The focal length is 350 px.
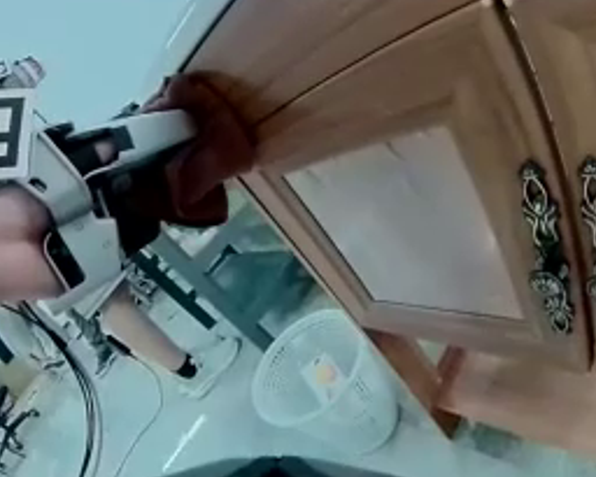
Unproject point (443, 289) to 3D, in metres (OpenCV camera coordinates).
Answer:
(0.130, 0.043, 0.297)

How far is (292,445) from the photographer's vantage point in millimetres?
825

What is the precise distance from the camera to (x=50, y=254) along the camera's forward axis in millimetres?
211

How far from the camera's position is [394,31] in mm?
160

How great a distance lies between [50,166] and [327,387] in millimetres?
630

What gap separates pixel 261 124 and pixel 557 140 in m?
0.20

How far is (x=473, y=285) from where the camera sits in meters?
0.27

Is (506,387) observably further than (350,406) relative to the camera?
No

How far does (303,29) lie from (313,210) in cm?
17.4

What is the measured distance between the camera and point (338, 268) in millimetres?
382

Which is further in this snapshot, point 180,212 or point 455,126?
point 180,212

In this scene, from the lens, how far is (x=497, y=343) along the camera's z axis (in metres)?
0.28

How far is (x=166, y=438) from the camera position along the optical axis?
1.18 metres

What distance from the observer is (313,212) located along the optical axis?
34.0 centimetres

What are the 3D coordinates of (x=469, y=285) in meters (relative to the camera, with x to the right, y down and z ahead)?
(0.140, 0.035, 0.270)

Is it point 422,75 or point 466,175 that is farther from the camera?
point 466,175

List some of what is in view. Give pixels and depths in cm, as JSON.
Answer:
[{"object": "cloth", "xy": [201, 164], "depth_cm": 27.8}, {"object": "ornate metal handle", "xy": [555, 250], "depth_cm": 18.2}]

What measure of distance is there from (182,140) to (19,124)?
0.12 m
